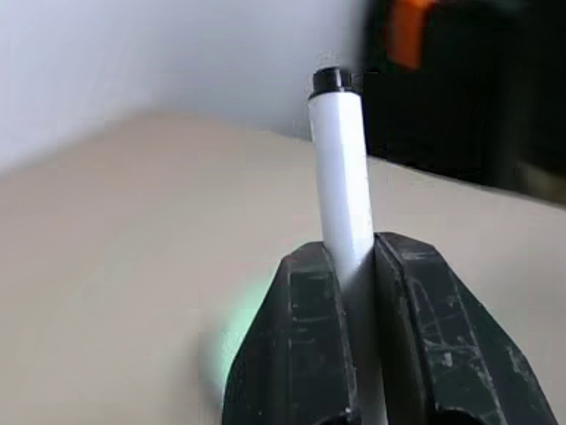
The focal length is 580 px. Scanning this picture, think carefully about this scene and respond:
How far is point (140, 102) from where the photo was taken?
2.692 ft

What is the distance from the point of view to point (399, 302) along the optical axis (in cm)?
7.4

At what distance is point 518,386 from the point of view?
6.2cm

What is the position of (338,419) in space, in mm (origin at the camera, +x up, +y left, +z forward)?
(-21, -6, 60)

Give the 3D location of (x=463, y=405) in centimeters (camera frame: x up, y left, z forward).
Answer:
(-2.0, -1.9, 6.0)

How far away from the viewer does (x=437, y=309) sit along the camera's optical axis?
0.071m

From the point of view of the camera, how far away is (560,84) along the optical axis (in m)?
0.873

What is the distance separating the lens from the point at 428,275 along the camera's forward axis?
7.8 cm

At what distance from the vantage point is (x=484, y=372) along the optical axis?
0.063 metres

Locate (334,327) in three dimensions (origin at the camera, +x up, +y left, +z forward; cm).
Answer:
(-1.4, -0.6, 7.0)

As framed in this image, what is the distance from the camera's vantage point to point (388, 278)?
0.081 meters

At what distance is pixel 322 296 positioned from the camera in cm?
7.5
